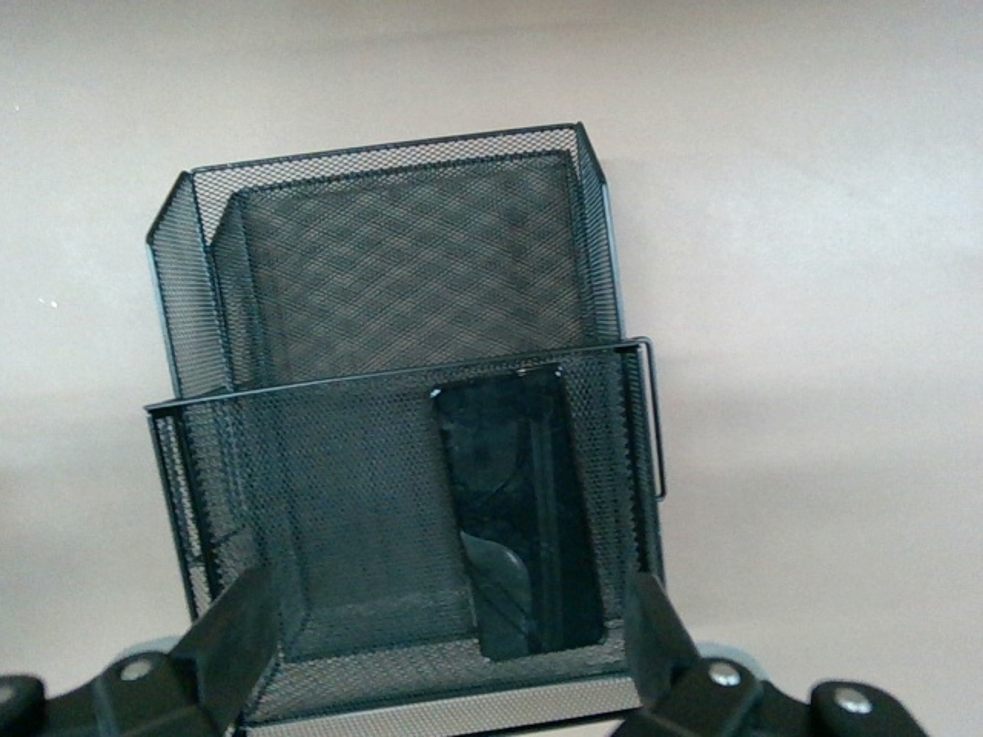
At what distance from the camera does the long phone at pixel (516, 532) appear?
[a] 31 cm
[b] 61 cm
[a] 31 cm
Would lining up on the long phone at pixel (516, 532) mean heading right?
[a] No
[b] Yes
[b] Yes
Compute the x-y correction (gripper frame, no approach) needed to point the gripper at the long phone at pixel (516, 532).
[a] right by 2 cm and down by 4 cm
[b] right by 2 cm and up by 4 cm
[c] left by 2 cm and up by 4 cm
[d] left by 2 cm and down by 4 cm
[a] right by 2 cm and down by 4 cm
